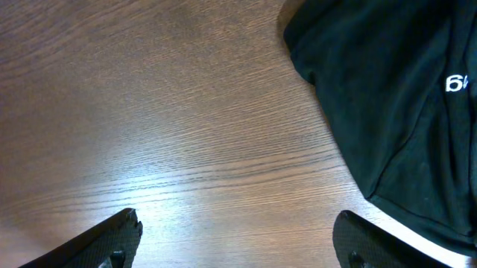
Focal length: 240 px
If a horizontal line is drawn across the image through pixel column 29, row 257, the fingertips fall above it.
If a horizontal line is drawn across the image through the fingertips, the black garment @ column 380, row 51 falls above it.
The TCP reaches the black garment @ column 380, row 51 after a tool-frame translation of 9 cm right, 5 cm up and 9 cm forward.
